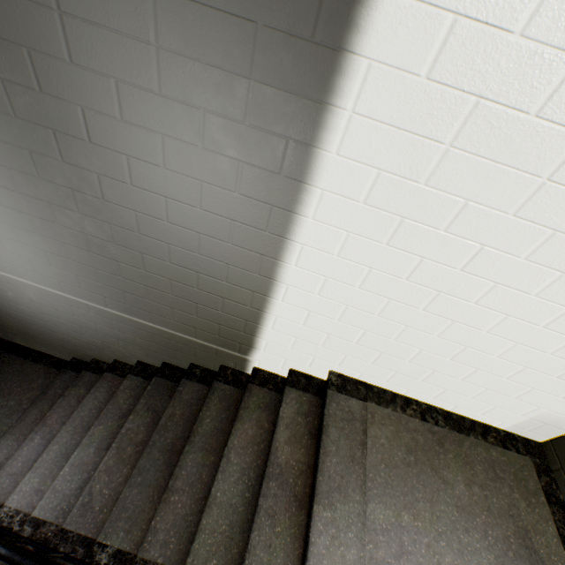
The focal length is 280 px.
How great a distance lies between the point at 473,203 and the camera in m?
1.22

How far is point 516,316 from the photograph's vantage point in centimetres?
156

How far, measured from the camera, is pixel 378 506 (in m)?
1.74

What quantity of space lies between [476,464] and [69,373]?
409cm

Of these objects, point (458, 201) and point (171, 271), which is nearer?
point (458, 201)

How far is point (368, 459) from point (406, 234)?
1.53m

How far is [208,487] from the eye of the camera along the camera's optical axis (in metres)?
2.03

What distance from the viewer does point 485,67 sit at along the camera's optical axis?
93cm

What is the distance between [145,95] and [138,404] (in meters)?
2.48

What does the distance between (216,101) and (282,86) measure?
292 mm

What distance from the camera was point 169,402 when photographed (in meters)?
2.68

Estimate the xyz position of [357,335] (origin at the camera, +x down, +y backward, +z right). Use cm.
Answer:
(36, -196, 52)

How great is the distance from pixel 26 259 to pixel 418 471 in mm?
3351

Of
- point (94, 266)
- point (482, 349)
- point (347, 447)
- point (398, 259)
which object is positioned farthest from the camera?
point (94, 266)

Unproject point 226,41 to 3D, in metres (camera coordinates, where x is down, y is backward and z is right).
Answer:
(-0.89, -1.04, -0.21)

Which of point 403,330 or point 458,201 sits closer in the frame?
point 458,201

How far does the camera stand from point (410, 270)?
152cm

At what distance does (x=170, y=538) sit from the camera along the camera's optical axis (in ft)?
5.94

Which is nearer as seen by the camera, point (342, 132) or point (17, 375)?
point (342, 132)

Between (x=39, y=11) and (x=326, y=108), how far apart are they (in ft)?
3.91

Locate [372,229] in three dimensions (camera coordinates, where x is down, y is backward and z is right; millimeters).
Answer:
(-262, -1408, 451)

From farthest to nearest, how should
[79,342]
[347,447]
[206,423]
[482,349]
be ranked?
[79,342]
[206,423]
[347,447]
[482,349]

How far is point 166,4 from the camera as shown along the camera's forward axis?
1.01 meters
